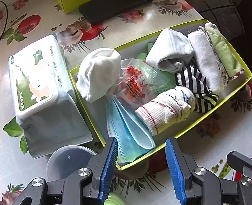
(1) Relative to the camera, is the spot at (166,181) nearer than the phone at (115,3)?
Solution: Yes
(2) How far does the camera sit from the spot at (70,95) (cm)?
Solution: 18 cm
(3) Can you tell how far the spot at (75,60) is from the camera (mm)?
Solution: 262 mm
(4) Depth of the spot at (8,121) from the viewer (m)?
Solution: 0.22 m
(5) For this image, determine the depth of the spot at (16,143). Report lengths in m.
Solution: 0.21 m
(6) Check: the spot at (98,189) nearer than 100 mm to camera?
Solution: Yes
